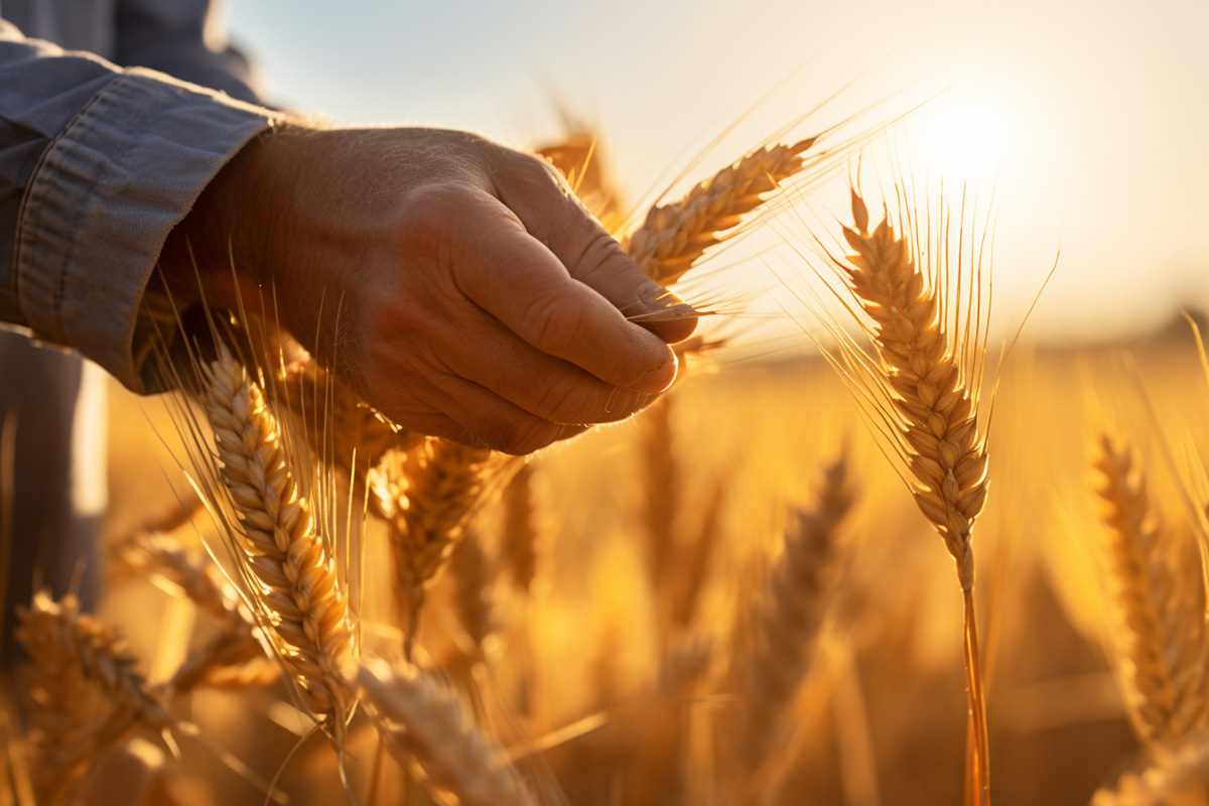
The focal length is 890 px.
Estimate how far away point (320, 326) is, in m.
0.276
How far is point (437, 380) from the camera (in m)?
0.266
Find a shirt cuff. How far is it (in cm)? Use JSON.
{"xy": [119, 207], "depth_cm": 27.8}
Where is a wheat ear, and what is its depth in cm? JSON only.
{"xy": [280, 543], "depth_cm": 24.9}
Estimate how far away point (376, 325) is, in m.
0.256
